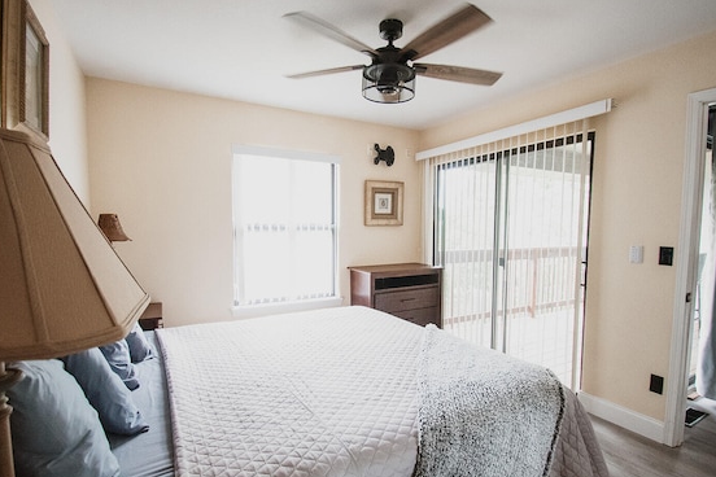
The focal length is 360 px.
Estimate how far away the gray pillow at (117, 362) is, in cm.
153.5
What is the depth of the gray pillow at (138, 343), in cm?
184.6
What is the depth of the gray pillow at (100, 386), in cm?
122.0
